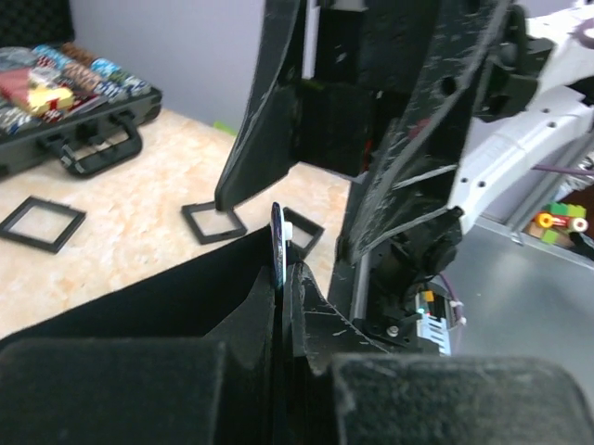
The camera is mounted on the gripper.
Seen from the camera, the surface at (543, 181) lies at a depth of 74.0 cm.
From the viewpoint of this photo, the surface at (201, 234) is 52.7 cm away.
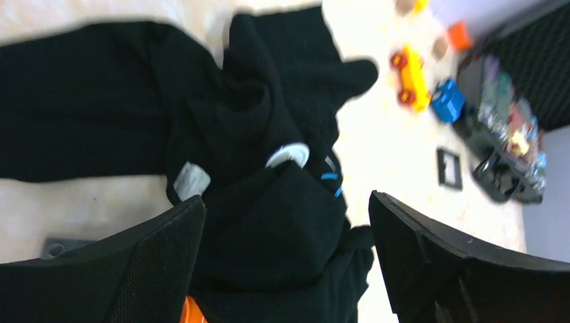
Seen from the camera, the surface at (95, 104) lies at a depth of 22.8 cm.
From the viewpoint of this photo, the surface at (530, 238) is 74.7 cm away.
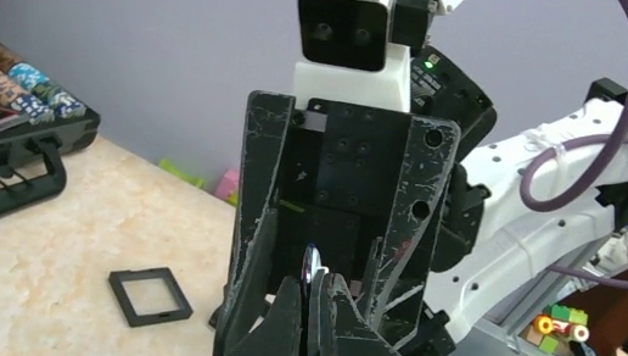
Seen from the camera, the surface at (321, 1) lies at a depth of 23.1 cm.
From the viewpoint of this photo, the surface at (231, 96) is 78.9 cm away.
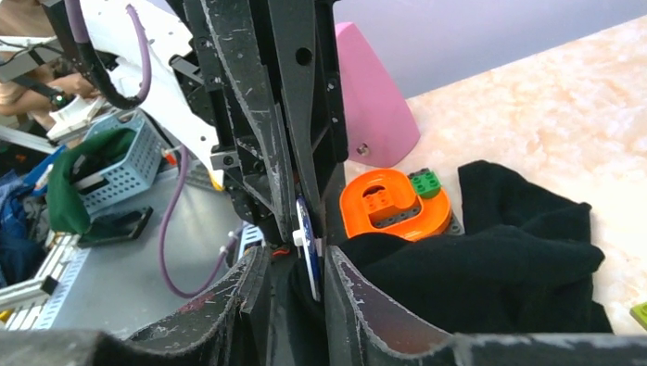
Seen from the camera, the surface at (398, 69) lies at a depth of 74.6 cm.
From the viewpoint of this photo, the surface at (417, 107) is 68.5 cm away.
